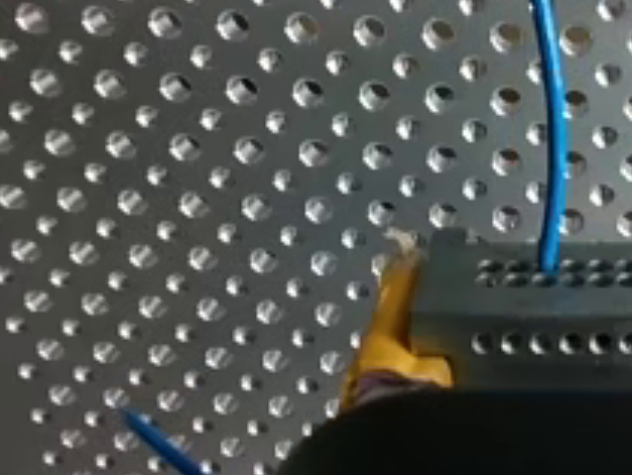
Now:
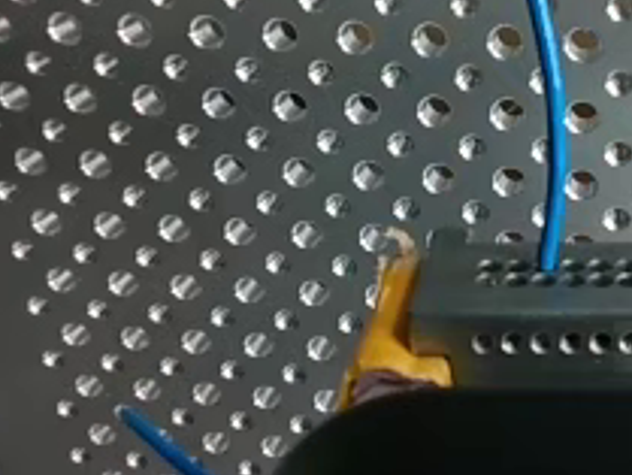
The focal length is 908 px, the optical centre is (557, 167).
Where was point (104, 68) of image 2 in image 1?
[69, 55]
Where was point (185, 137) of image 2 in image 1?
[145, 118]
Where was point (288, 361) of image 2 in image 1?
[240, 324]
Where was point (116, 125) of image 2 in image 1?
[79, 107]
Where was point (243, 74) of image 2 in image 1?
[199, 61]
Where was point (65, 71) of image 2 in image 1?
[31, 57]
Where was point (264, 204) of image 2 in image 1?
[218, 179]
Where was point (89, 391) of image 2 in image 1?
[50, 355]
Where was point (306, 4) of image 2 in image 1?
out of view
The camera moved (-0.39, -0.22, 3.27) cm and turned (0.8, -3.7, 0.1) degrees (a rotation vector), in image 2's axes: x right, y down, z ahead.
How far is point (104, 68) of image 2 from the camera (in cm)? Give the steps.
In image 1: (69, 55)
Lens distortion: small
Corrected for the turn = (69, 55) rotated by (-0.8, 3.7, -0.1) degrees = (143, 72)
Disparity in x = 143 − 104 = 39 px
Pixels from centre = 143 − 557 = -414 px
Depth = (focal length × move right − pixels from centre × move ahead) / disparity = (908 × (-0.39) − (-414) × 3.27) / 39 = (-354.12 − (-1353.78)) / 39 = 999.66 / 39 = 25.6 cm
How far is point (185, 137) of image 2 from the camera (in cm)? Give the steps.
In image 1: (145, 118)
Lens distortion: small
Corrected for the turn = (145, 118) rotated by (-0.8, 3.7, -0.1) degrees = (214, 132)
Disparity in x = 214 − 185 = 29 px
Pixels from centre = 214 − 557 = -343 px
Depth = (focal length × move right − pixels from centre × move ahead) / disparity = (908 × (-0.39) − (-343) × 3.27) / 29 = (-354.12 − (-1121.61)) / 29 = 767.49 / 29 = 26.5 cm
